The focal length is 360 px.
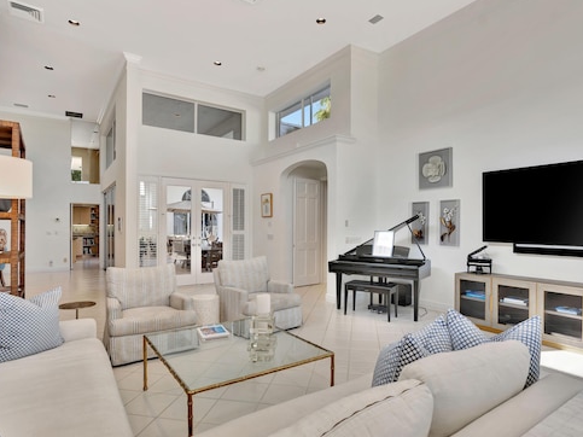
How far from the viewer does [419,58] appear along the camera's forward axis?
5.18m

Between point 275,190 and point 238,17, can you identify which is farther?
point 275,190

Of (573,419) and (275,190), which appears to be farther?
(275,190)

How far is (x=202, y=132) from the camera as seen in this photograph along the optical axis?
23.6 ft

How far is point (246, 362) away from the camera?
7.14 ft

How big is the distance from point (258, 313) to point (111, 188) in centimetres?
663

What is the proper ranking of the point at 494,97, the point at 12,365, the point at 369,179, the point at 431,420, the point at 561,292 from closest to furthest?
the point at 431,420 → the point at 12,365 → the point at 561,292 → the point at 494,97 → the point at 369,179

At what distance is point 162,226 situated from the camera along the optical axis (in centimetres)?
672

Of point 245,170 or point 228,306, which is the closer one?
point 228,306

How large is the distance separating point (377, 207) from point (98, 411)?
483 cm

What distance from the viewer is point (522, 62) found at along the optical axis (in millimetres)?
4074

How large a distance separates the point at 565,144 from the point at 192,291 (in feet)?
19.0

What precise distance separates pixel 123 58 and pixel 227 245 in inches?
147

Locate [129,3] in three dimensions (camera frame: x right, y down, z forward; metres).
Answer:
(-1.94, -2.59, 4.45)

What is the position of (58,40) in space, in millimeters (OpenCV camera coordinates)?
(-3390, -2583, 5383)

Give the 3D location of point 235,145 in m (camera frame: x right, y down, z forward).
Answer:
(-1.14, -1.50, 7.49)

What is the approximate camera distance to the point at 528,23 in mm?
4026

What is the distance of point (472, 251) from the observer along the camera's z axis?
448 cm

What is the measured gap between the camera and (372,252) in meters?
5.00

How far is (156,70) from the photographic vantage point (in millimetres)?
6338

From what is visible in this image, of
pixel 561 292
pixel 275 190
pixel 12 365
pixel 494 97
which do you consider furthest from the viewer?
pixel 275 190

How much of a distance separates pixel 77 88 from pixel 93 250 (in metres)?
7.94

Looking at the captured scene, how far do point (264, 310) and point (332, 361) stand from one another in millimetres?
552
